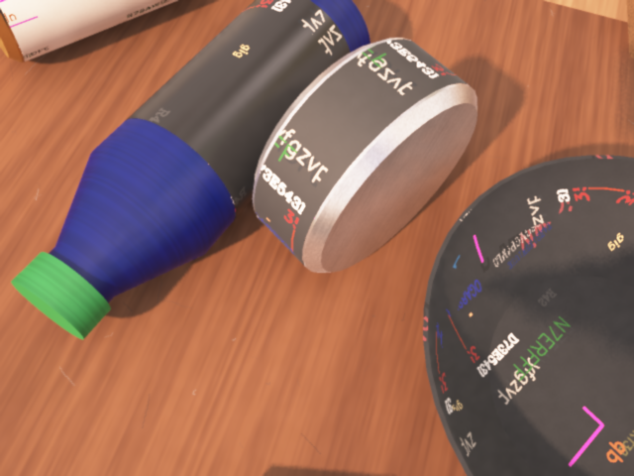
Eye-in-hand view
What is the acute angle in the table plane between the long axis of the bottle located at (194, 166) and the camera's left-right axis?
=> 57 degrees
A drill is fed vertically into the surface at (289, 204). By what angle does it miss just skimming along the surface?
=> 19 degrees
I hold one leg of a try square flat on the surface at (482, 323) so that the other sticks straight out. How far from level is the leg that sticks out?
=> 50 degrees
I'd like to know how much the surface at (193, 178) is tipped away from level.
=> 39 degrees
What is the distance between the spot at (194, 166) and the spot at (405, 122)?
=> 7 centimetres
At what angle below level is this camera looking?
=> 61 degrees
